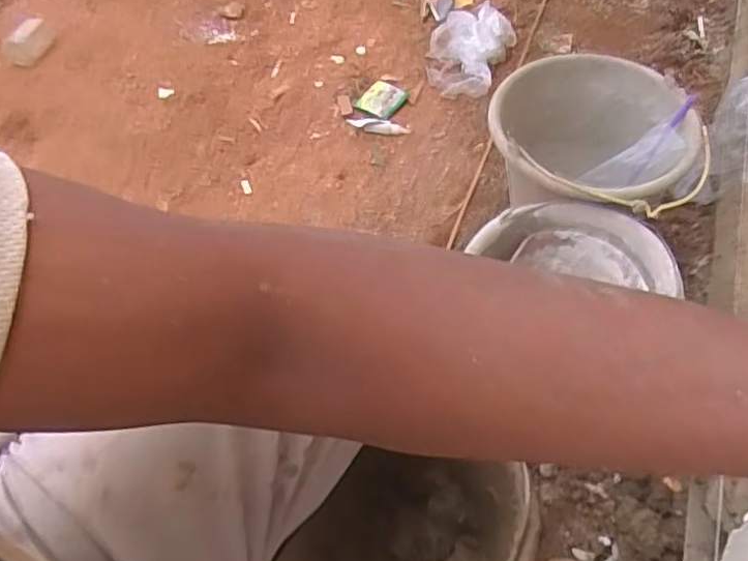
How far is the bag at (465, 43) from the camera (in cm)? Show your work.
Edges: (479, 4), (479, 97)
True size: about 17.4 cm
Size in pixels = 97 - 4 = 93 px
Focal length: about 680 px
Distance = focal length * true size / size in pixels = 680 * 17.4 / 93 = 127.2 cm
